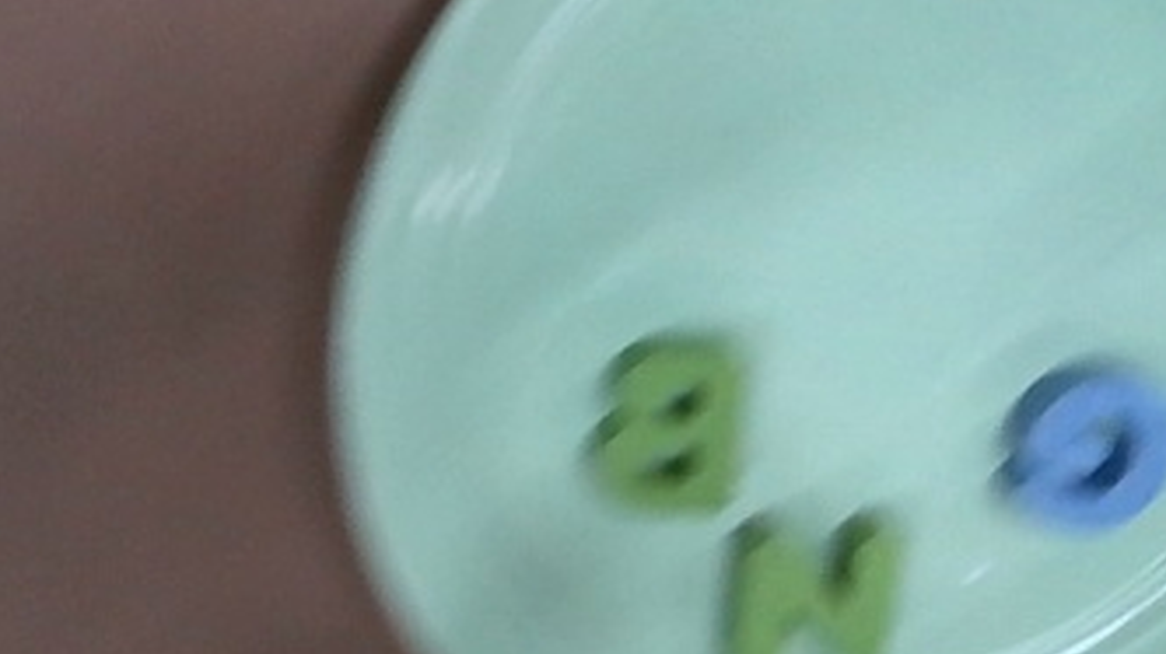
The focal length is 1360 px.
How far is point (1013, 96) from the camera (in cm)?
22.5
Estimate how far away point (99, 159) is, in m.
0.218
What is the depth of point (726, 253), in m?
0.230
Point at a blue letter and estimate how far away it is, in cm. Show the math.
Location: (1090, 445)
Opposite edges: (1050, 523), (1127, 370)
Apparent size = √((1127 − 1050)² + (523 − 370)²) = 171 px
Physical size ≈ 3.1 cm
Distance = focal length × physical size / apparent size = 1360 × 3.1 / 171 = 24.7 cm
